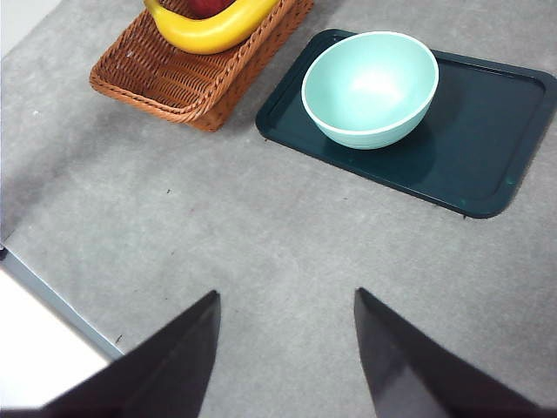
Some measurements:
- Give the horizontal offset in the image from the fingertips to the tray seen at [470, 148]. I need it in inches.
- Right: 6.5 in.
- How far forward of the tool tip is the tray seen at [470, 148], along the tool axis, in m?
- Approx. 0.246 m.
